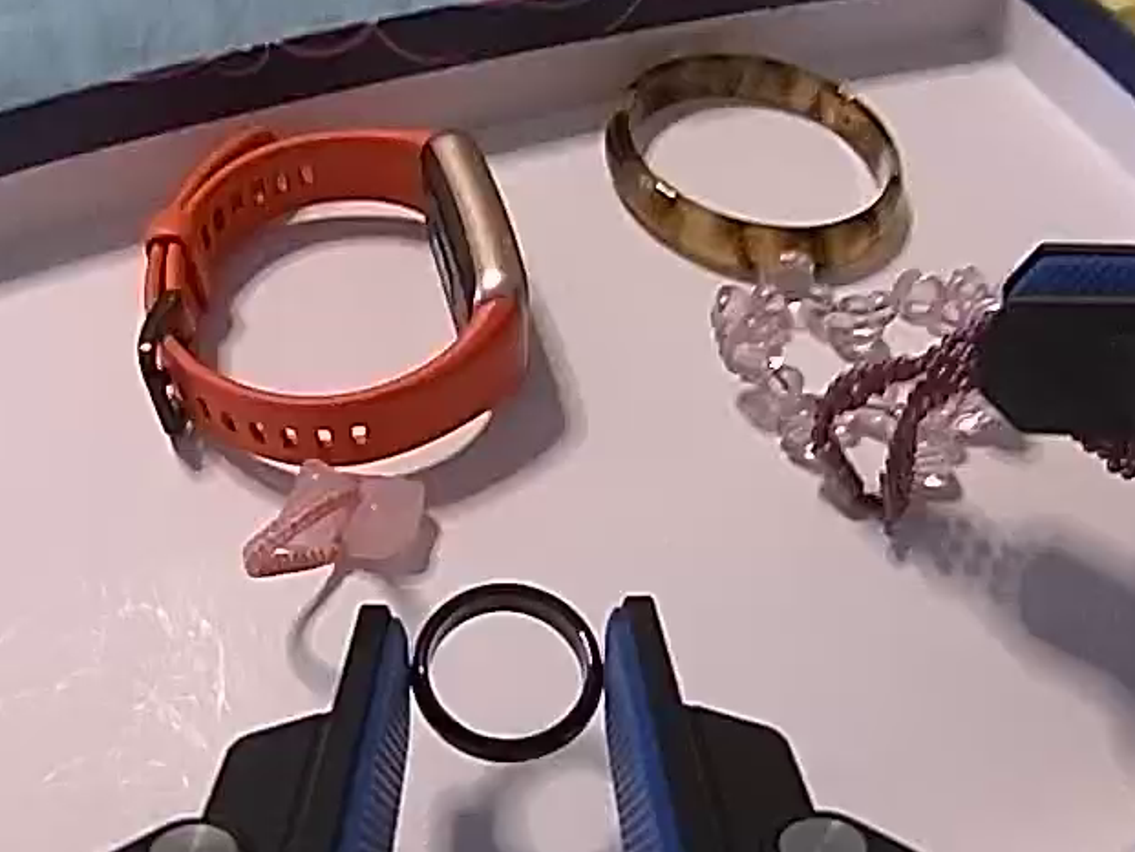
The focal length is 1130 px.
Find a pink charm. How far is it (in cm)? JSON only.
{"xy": [329, 521], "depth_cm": 16.3}
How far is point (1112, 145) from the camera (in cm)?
24.2
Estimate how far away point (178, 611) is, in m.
0.16
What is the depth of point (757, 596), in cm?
16.5
